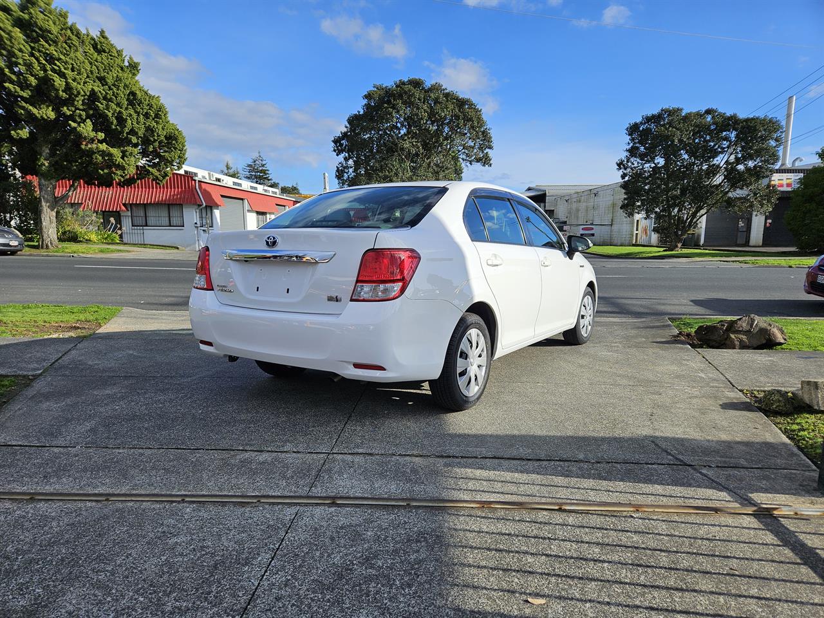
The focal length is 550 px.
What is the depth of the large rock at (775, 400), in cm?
402.3
